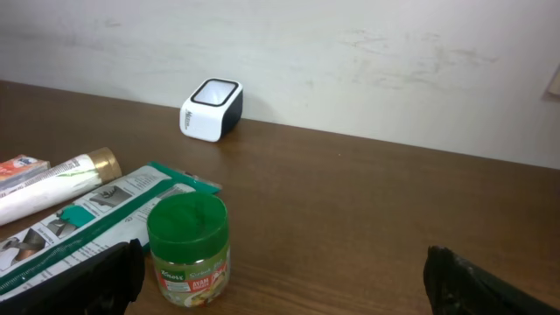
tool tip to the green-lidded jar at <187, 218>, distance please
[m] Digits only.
0.160
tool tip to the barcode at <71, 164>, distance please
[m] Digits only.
0.374
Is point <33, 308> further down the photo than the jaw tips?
yes
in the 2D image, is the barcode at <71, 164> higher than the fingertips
yes
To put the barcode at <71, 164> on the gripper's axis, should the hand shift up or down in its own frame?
down
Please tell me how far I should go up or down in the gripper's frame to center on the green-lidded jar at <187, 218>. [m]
0.073 down
